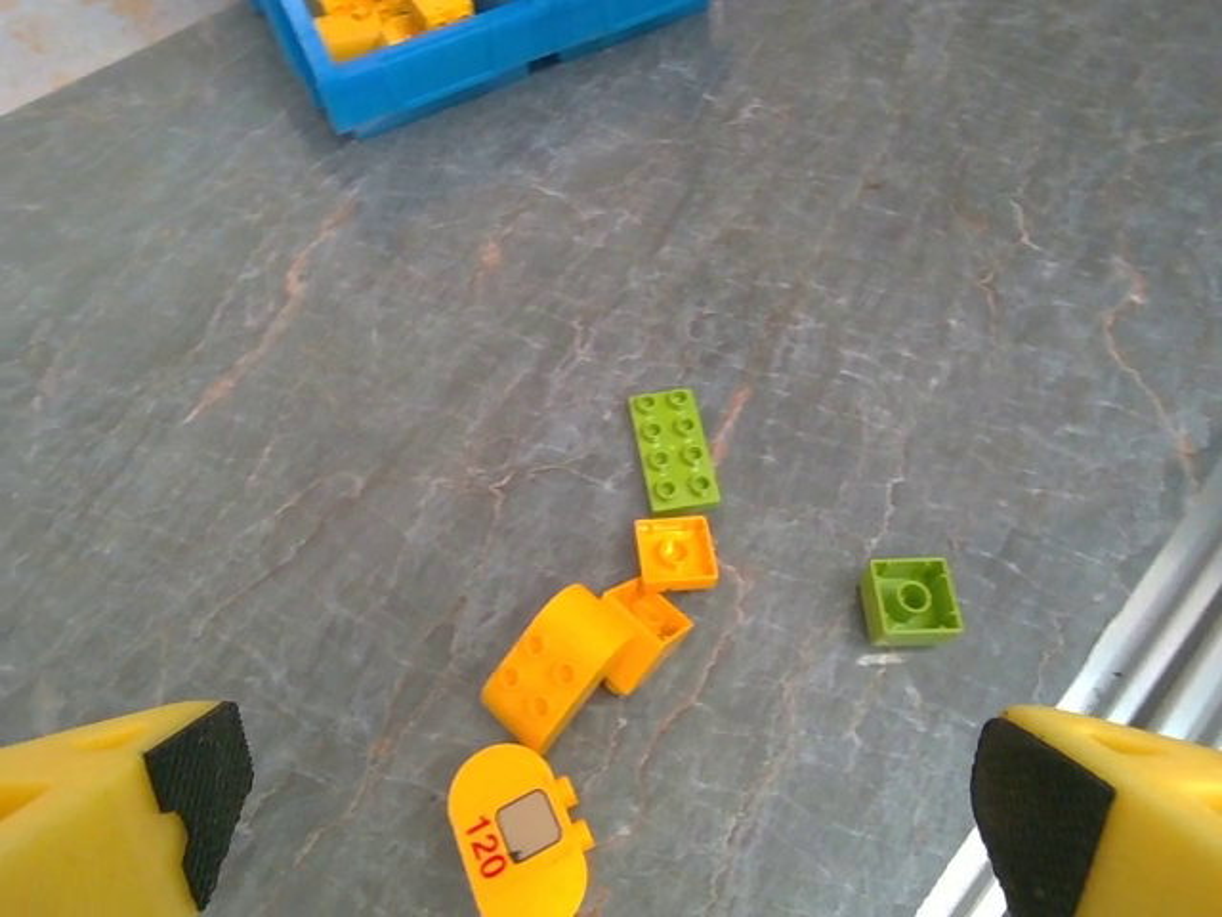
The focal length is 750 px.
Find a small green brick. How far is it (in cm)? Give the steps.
Location: (676, 459)
Opposite edges: (642, 458), (707, 444)
Size in pixels = √((707 - 642)² + (458 - 444)²) = 66 px
Actual size ≈ 3.2 cm
Depth = focal length × actual size / size in pixels = 750 × 3.2 / 66 = 36.4 cm
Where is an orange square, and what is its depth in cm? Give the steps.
Location: (676, 553)
Opposite edges: (639, 557), (714, 551)
Size in pixels = √((714 - 639)² + (557 - 551)²) = 75 px
Actual size ≈ 3.2 cm
Depth = focal length × actual size / size in pixels = 750 × 3.2 / 75 = 32.0 cm
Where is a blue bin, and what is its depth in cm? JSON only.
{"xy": [371, 94], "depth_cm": 44.7}
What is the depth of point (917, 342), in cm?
39.6
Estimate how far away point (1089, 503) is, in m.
0.349
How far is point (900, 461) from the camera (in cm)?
36.2
